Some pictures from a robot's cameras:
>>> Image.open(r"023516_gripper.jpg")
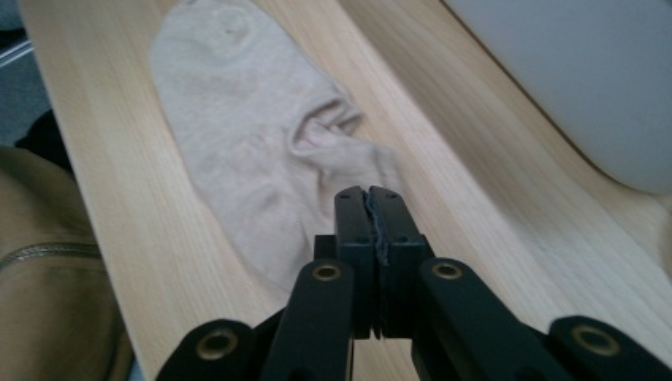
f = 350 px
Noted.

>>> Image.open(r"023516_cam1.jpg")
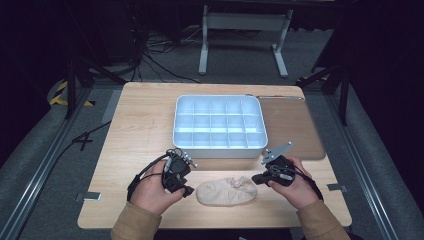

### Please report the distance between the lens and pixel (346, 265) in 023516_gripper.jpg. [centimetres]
The depth is 6.7 centimetres.

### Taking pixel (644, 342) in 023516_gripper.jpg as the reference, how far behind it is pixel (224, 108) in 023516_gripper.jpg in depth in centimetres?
by 5.3 centimetres

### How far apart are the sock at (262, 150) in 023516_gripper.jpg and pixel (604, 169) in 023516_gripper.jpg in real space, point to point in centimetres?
15.6 centimetres or so.

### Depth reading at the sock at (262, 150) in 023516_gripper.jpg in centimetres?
The depth is 17.7 centimetres.

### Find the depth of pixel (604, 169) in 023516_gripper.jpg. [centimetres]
Roughly 14.6 centimetres.

